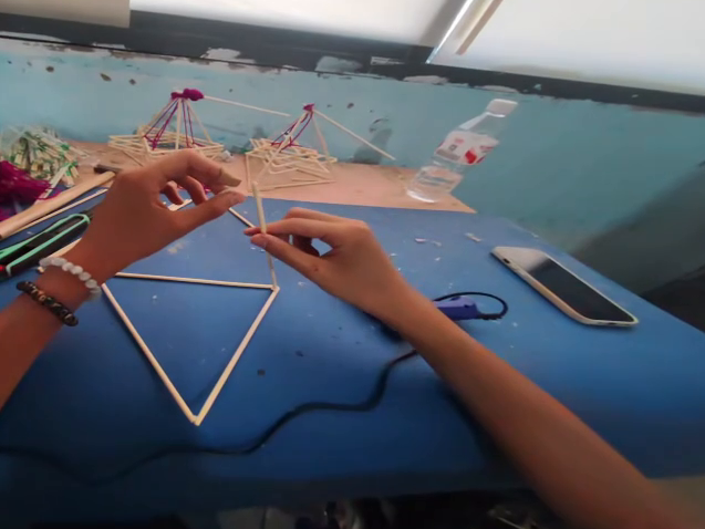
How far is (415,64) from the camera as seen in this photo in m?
0.747

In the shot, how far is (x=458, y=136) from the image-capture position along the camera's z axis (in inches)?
26.76

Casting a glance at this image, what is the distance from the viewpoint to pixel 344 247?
29.1 centimetres

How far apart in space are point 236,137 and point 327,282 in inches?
23.44

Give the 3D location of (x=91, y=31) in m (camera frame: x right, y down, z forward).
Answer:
(-0.384, -0.504, 0.403)

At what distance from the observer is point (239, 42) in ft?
1.773

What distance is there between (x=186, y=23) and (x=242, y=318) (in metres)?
0.630

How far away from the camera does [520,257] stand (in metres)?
0.658

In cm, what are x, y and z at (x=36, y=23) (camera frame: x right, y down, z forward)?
(-45.8, -50.8, 35.2)

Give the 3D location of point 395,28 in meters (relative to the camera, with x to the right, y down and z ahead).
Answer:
(0.087, -0.555, 0.657)

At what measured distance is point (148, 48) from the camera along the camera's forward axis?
0.468m

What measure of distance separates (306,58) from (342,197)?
0.349m

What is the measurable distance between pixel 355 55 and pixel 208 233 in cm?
55.0

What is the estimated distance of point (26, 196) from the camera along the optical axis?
332 mm

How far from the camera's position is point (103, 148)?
0.510 metres

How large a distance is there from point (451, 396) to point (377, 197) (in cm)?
46.8

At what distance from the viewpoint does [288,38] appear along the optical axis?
1.898ft

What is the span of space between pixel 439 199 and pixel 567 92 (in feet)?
1.623
